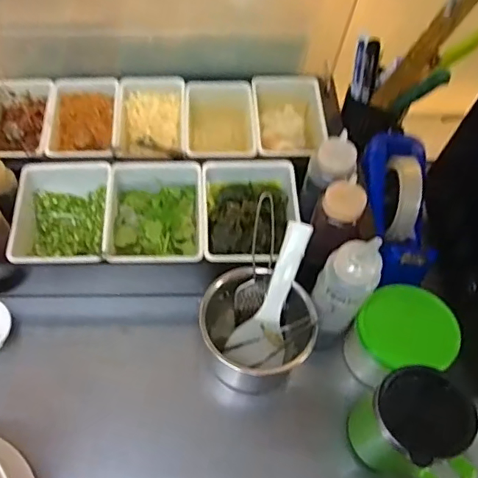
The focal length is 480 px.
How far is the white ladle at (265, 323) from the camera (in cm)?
51.6
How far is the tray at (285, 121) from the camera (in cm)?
65.7
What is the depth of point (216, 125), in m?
0.622
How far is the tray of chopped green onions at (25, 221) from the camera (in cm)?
59.1
